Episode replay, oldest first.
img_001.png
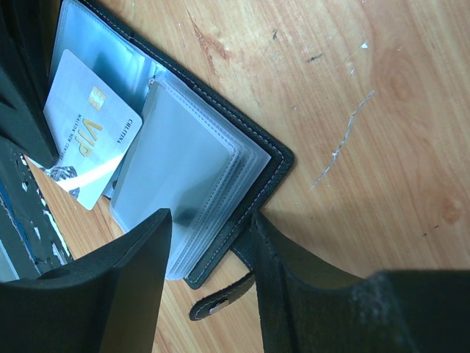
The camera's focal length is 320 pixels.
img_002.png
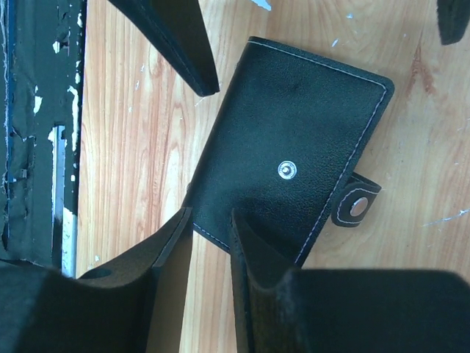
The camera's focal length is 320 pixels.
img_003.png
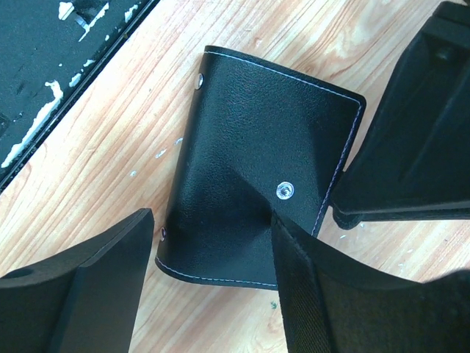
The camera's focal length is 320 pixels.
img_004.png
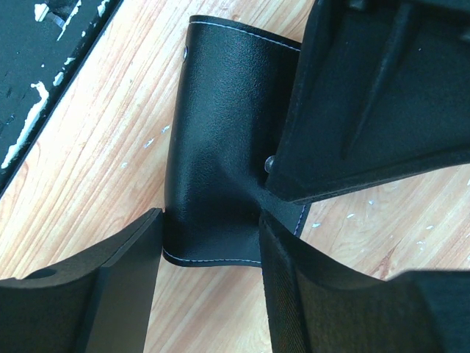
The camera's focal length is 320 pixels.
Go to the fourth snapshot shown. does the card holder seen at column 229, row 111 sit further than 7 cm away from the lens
Yes.
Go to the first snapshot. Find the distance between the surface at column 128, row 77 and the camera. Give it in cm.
It's 15.6 cm away.
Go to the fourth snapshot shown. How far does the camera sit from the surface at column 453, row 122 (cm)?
8.2 cm from the camera.
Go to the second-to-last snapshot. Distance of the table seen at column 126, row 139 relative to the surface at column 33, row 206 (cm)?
Straight line: 5.3 cm.
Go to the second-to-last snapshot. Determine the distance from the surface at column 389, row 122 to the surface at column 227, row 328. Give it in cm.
~14.3 cm
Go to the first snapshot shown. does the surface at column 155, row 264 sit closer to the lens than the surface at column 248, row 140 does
Yes.
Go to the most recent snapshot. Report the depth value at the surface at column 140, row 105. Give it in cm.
Depth: 14.9 cm.
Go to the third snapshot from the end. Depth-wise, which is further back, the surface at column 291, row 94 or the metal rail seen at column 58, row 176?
The metal rail seen at column 58, row 176, by depth.
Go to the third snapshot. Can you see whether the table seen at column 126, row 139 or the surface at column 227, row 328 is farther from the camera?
It's the surface at column 227, row 328.
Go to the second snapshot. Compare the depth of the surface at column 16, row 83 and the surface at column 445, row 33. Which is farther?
the surface at column 16, row 83
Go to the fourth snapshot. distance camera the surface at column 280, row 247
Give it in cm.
That's 9.6 cm.
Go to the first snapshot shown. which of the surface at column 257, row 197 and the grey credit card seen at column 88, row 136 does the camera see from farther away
The grey credit card seen at column 88, row 136 is more distant.
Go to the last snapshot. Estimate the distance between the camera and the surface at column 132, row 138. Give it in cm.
Roughly 15.2 cm from the viewpoint.
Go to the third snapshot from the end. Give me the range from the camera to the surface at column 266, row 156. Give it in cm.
15.3 cm.
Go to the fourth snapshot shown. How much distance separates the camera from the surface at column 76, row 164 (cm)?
I'd say 15.0 cm.
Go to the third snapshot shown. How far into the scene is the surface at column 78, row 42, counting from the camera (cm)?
That's 13.3 cm.
